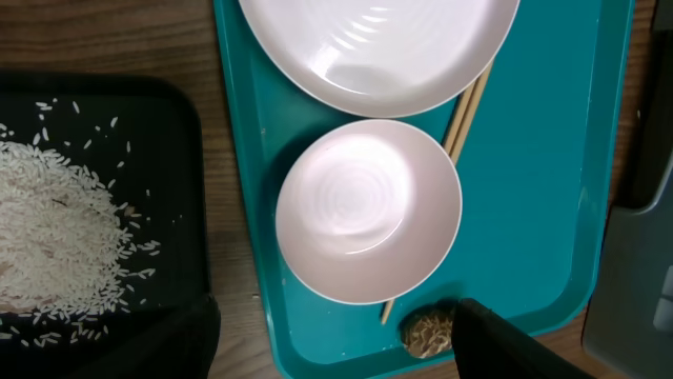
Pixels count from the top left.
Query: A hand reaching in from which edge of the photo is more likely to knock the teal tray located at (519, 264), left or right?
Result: right
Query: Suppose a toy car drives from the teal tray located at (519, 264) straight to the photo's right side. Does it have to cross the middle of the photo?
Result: no
